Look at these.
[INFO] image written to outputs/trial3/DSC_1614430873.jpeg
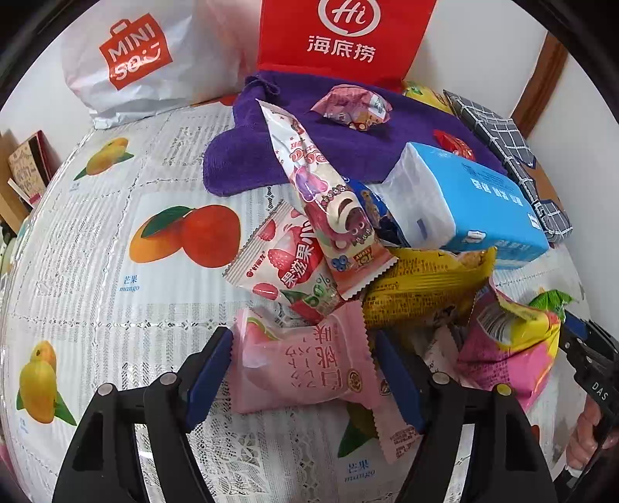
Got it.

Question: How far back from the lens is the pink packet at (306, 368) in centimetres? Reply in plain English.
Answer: That's 10.2 cm.

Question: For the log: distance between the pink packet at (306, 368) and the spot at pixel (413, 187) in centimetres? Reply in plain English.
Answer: Estimated: 13.8 cm.

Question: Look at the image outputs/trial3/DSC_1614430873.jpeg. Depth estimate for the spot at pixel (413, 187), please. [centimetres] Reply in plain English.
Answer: The depth is 15.1 cm.

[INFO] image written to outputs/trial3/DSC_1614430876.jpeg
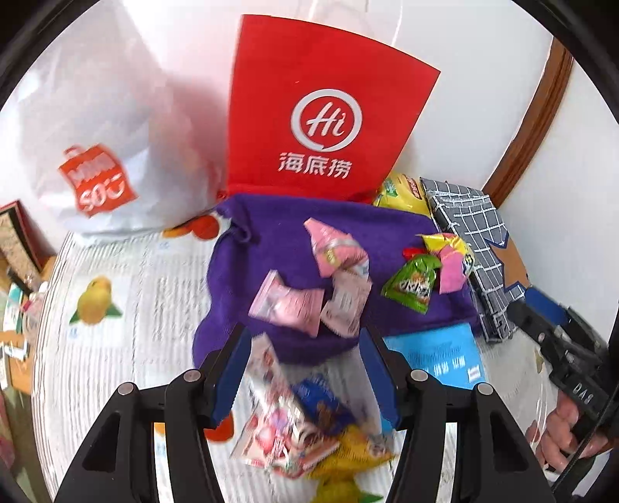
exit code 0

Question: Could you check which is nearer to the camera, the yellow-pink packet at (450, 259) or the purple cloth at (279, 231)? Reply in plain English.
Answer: The yellow-pink packet, by the look of it.

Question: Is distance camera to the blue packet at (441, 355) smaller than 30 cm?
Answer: yes

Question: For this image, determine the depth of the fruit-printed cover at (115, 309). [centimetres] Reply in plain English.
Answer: Depth: 20.6 cm.

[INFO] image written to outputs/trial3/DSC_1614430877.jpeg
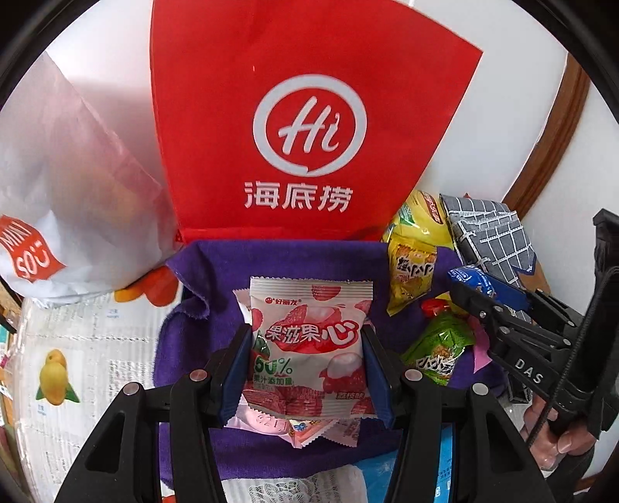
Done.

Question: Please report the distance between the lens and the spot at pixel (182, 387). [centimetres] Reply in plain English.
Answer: I'd estimate 6.5 cm.

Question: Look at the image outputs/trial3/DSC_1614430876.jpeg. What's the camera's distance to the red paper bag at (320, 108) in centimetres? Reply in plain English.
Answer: Roughly 22.3 cm.

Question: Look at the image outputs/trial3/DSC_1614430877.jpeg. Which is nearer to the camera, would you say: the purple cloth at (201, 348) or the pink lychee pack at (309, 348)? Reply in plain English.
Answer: The pink lychee pack.

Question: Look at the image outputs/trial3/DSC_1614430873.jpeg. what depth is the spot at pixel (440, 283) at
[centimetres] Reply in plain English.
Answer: 10.3 cm or so.

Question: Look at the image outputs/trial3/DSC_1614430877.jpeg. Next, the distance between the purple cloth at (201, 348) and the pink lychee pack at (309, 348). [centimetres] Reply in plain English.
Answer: They're about 12.6 cm apart.

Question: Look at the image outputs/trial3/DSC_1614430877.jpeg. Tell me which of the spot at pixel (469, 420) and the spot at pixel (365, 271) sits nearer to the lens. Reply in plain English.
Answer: Should be the spot at pixel (469, 420).

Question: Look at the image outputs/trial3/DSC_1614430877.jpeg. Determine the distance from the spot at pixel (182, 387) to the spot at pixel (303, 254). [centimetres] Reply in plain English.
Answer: Estimated: 19.3 cm.

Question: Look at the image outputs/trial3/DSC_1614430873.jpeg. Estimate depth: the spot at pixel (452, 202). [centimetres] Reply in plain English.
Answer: The camera is 11.9 cm from the spot at pixel (452, 202).

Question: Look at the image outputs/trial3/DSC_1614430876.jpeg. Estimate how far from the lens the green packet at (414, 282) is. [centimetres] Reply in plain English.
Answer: The depth is 28.6 cm.

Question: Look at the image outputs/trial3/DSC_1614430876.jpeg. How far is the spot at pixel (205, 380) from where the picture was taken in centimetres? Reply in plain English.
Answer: About 7.3 cm from the camera.

